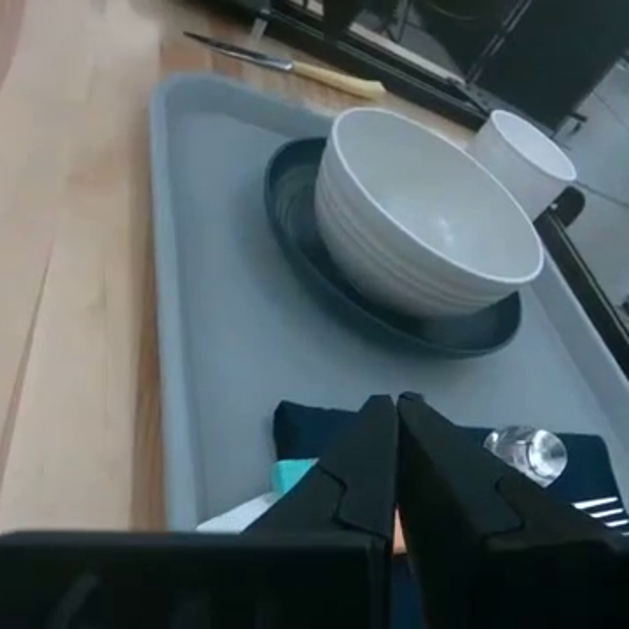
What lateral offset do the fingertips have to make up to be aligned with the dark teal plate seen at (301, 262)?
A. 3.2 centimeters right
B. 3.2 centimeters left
B
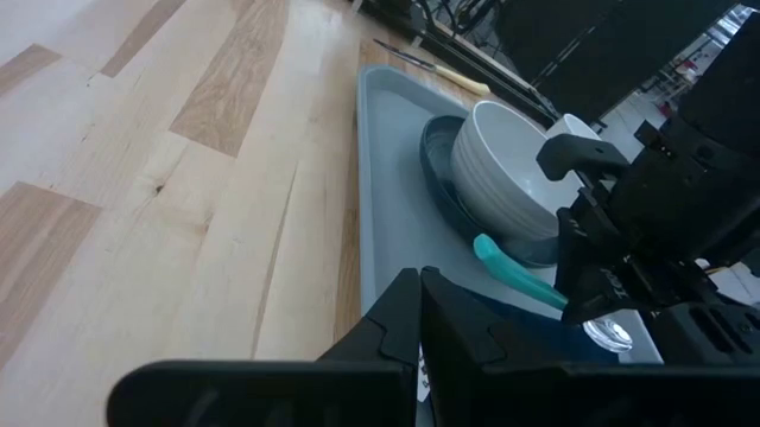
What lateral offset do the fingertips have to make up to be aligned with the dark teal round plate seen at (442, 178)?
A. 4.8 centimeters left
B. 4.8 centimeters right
B
